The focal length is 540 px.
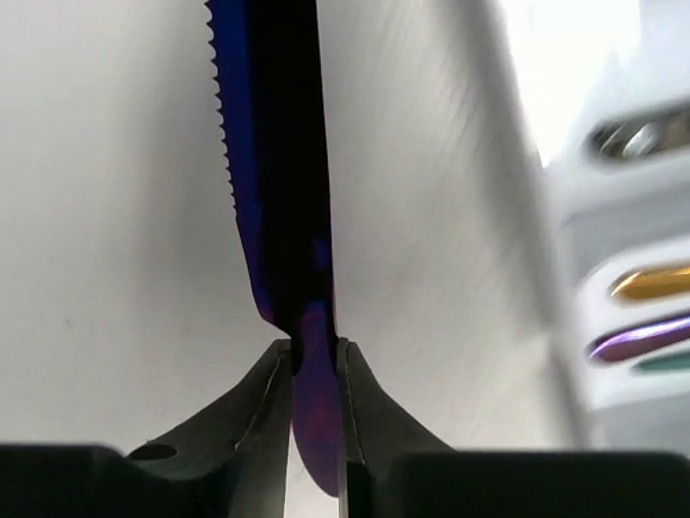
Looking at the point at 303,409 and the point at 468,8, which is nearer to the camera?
the point at 303,409

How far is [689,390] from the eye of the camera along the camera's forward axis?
0.656 feet

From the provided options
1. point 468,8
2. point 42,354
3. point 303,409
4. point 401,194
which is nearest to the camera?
point 303,409

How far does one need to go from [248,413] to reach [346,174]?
0.392 feet

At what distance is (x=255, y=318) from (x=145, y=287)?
0.05 meters

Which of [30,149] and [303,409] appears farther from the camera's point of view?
[30,149]

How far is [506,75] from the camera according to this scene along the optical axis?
17.4cm

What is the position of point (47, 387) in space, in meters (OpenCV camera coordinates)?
(-0.140, 0.061, 0.247)

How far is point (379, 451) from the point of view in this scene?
2.91 inches

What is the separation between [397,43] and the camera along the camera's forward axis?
7.02 inches

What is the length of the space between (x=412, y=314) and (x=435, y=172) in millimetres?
55

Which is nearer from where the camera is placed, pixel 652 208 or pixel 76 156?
pixel 652 208

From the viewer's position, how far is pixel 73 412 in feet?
0.82

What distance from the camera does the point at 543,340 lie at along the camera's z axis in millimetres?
204

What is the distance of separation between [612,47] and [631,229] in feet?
0.19

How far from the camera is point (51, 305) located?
0.756 ft

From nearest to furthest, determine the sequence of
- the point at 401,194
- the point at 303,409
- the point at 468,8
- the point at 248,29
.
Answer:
the point at 248,29 → the point at 303,409 → the point at 468,8 → the point at 401,194

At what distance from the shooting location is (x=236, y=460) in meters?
0.07

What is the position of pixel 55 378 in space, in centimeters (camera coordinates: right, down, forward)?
(-13.4, 5.5, 24.4)

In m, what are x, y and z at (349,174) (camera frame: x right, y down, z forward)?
(0.001, -0.030, 0.195)

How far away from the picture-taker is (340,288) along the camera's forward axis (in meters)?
0.21

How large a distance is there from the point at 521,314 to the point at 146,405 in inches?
6.65

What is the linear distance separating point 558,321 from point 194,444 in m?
0.16
